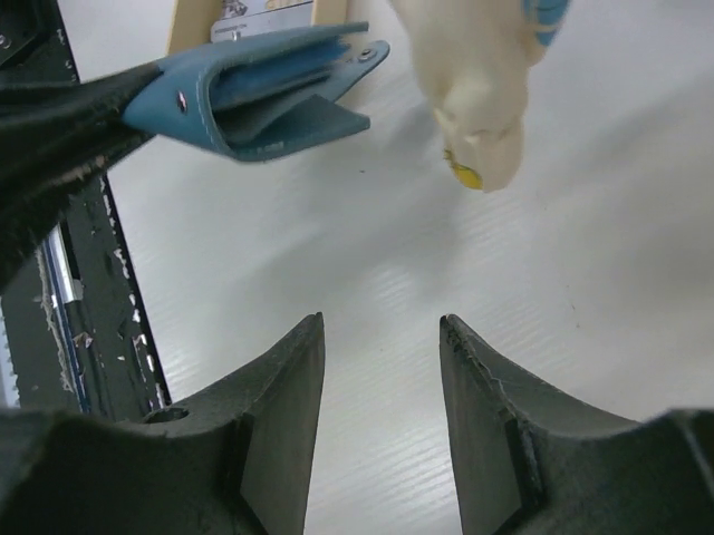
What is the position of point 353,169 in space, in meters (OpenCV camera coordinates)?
(-0.002, -0.058, 0.285)

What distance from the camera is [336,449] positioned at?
0.260m

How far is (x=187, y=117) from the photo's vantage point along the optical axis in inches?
5.97

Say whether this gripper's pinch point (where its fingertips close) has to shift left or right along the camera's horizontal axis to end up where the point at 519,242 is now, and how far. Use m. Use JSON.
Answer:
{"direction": "right", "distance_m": 0.075}

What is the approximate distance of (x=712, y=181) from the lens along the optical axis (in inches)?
8.35

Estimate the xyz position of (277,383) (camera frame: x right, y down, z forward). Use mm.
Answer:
(-15, 22, 91)

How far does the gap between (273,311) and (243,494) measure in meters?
0.229

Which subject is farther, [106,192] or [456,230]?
[106,192]

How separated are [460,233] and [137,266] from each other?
0.219 m

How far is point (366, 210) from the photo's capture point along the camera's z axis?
27.7 cm

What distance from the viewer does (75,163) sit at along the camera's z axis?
0.169m

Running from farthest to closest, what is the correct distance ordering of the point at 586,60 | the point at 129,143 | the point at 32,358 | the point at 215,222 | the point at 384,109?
the point at 32,358, the point at 215,222, the point at 384,109, the point at 586,60, the point at 129,143

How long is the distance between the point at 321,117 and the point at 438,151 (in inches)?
4.18

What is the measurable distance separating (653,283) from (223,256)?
0.791 ft

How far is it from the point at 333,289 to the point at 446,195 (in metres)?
0.083

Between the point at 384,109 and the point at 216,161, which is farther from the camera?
the point at 216,161

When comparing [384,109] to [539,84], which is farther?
[384,109]

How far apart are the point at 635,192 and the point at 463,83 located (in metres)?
0.126

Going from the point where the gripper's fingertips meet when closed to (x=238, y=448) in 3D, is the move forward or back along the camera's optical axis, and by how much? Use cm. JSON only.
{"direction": "back", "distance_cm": 8.8}

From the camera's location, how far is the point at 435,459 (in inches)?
9.40

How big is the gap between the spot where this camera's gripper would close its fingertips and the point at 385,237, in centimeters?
12.6

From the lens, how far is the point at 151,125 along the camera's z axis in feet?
0.560

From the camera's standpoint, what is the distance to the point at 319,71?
17.7cm

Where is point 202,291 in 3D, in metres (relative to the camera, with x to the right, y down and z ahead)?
(-0.097, 0.015, 0.311)

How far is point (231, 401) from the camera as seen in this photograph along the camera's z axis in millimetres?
83

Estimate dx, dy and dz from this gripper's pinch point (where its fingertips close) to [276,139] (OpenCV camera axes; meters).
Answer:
(-0.035, -0.060, 0.016)

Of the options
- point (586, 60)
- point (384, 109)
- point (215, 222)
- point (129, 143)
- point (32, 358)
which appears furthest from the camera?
point (32, 358)
